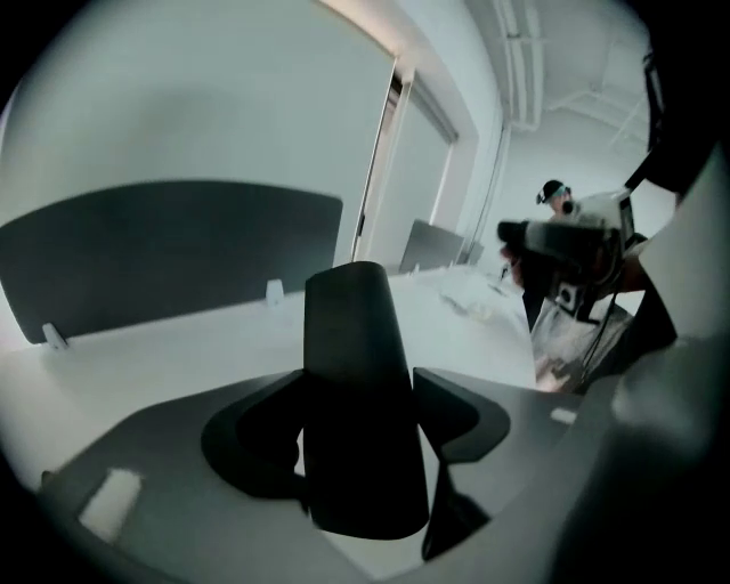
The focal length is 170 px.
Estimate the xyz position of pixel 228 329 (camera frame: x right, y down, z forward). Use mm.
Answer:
(-260, 77, 276)

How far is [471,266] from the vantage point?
1.66m

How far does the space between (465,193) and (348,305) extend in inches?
58.95

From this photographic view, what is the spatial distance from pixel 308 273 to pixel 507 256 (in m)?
0.40

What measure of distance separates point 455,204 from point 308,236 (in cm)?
130.9

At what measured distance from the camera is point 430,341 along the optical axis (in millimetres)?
395

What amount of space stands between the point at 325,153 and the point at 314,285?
574 mm

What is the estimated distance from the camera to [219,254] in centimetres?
25.6

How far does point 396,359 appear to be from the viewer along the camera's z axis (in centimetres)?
10.3

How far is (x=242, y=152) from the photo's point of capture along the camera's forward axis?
1.022 ft

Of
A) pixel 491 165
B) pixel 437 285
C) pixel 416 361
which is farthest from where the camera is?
pixel 491 165

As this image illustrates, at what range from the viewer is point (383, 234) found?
97.0cm

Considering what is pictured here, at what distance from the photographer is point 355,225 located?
71.3 centimetres

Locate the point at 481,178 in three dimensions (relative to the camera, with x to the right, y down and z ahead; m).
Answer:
(1.201, -1.128, 1.367)

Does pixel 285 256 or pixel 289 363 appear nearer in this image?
pixel 289 363

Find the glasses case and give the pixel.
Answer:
(356, 388)

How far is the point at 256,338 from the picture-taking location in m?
0.28

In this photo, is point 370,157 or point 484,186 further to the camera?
point 484,186
